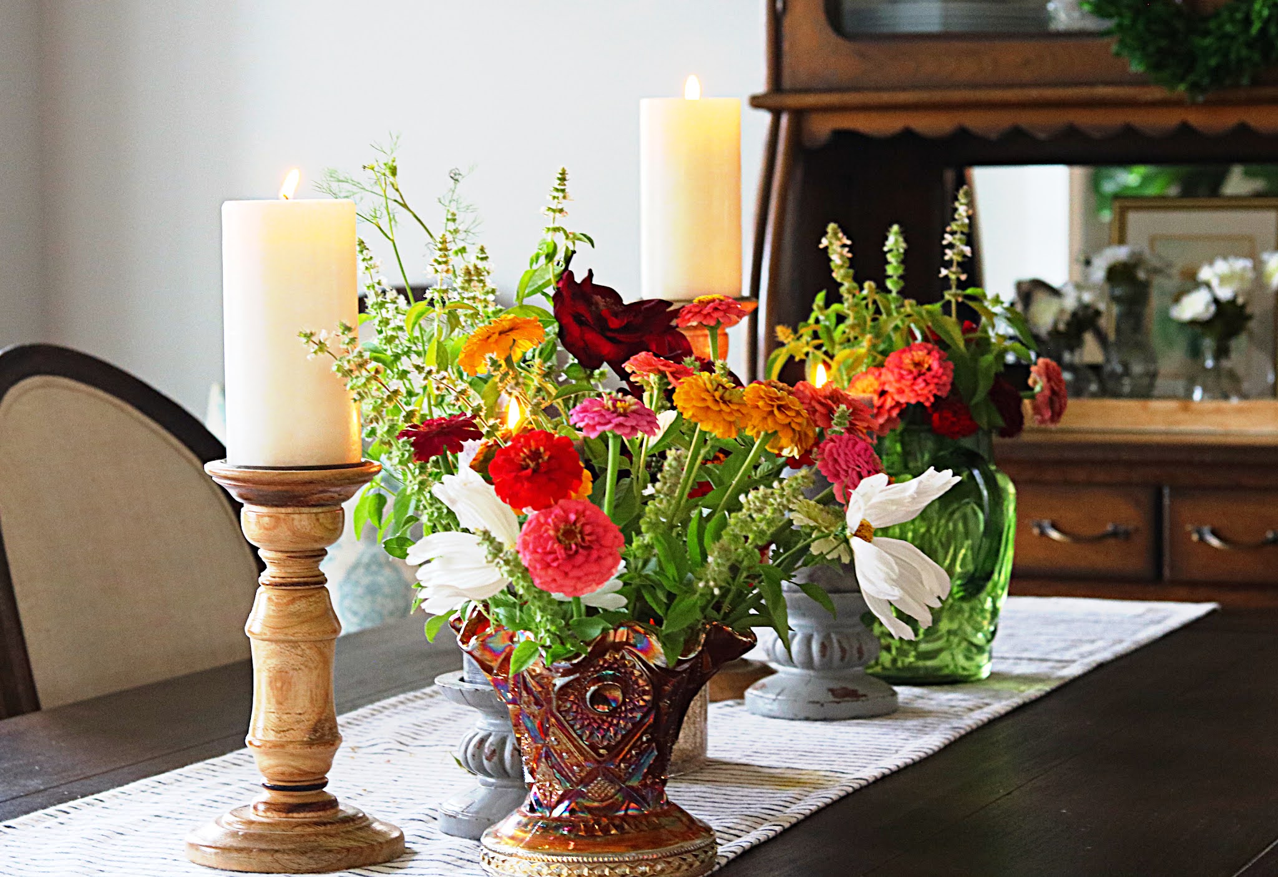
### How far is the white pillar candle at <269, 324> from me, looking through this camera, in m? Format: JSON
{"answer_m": 1.6}

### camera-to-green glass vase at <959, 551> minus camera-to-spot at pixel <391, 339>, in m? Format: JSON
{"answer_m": 0.5}

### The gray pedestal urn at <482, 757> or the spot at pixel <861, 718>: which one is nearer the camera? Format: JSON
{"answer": "gray pedestal urn at <482, 757>"}

